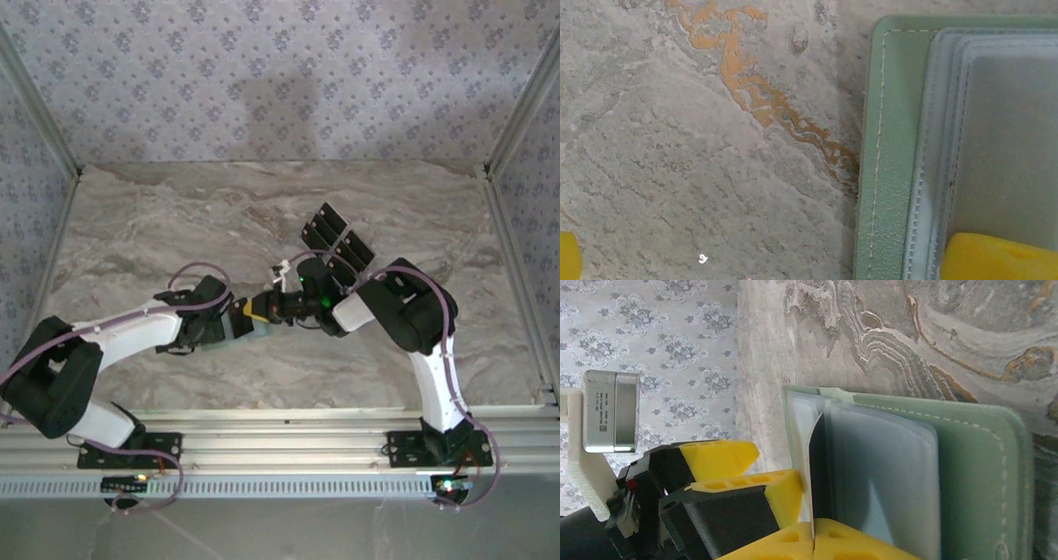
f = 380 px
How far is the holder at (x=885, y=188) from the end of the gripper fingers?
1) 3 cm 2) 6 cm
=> 1
